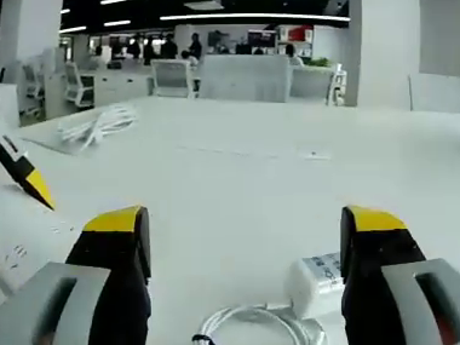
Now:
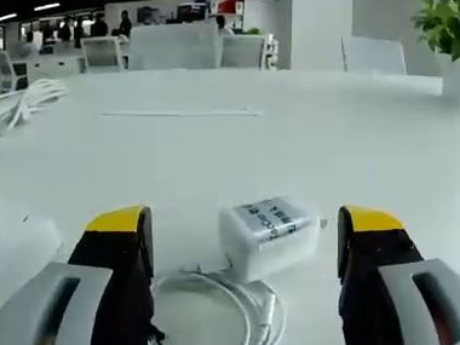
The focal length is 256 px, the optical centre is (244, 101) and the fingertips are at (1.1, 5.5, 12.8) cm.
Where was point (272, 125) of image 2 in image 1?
[338, 172]
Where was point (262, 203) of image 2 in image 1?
[327, 257]
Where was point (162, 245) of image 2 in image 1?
[232, 283]
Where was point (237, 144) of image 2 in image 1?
[305, 190]
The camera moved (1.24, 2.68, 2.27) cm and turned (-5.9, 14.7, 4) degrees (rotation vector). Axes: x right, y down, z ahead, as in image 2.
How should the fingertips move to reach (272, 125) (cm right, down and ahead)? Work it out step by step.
Match in image 1: (338, 172)
Lens distortion: too large to triangulate
Depth by eye ≈ 37.4 cm
Right of the camera = (x − centre x) × depth ÷ focal length = (272 − 244) × 37.4 ÷ 256 = 4.1 cm
Down from the camera = (y − centre y) × depth ÷ focal length = (125 − 101) × 37.4 ÷ 256 = 3.5 cm
From the fingertips = (right, down, depth) − fingertips = (4.1, 3.5, 37.4) − (1.1, 5.5, 12.8) = (3.0, -2.0, 24.6) cm
Between the fingers? no
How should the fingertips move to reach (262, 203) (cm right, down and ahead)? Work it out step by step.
Match in image 1: (327, 257)
Lens distortion: too large to triangulate
Depth by eye ≈ 13.9 cm
Right of the camera ≈ 1.0 cm
Down from the camera ≈ 5.9 cm
From the fingertips = (right, down, depth) − fingertips = (1.0, 5.9, 13.9) − (1.1, 5.5, 12.8) = (-0.1, 0.4, 1.1) cm
Between the fingers? maybe
